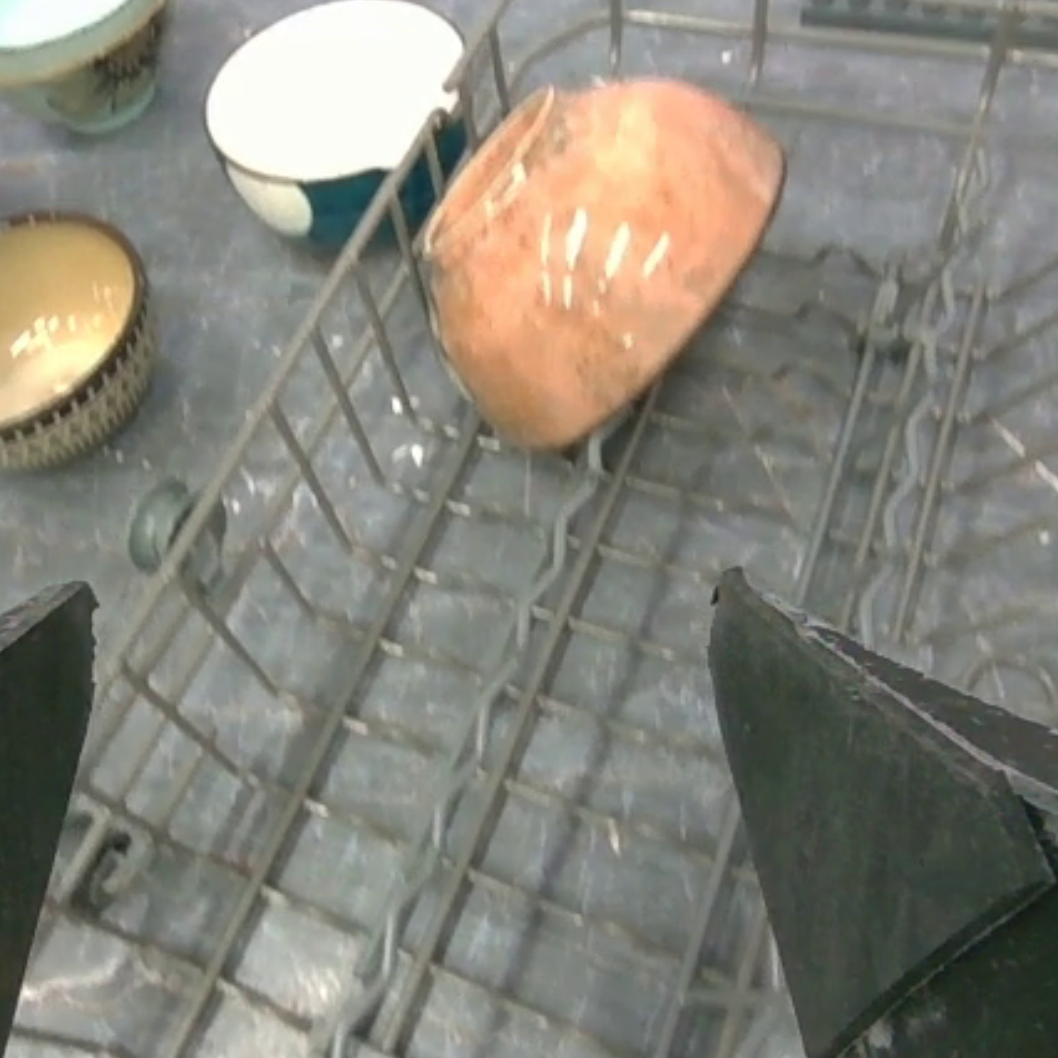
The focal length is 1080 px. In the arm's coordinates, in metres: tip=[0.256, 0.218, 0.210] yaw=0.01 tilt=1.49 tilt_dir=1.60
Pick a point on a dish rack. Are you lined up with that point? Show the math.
Dish rack: at (406, 875)
Going straight down, the gripper lands at: (547, 918)
Offset right in the picture ≈ -0.042 m
Offset up in the picture ≈ 0.014 m
Picture right, in the arm's axes = (cos(yaw), sin(yaw)) = (cos(0.01), sin(0.01)) = (1.000, 0.010)
Picture up, in the arm's axes = (-sin(yaw), cos(yaw)) = (-0.010, 1.000)
Move = offset right × picture right + offset up × picture up = -0.042 × (1.000, 0.010) + 0.014 × (-0.010, 1.000) = (-0.042, 0.014) m
Target = tip + move = (0.256, 0.218) + (-0.042, 0.014) = (0.214, 0.232) m
Distance to move = √((-0.042)² + 0.014²) = 0.044 m
Lined up (within 0.02 m)? 0.044 ≥ 0.02, so no
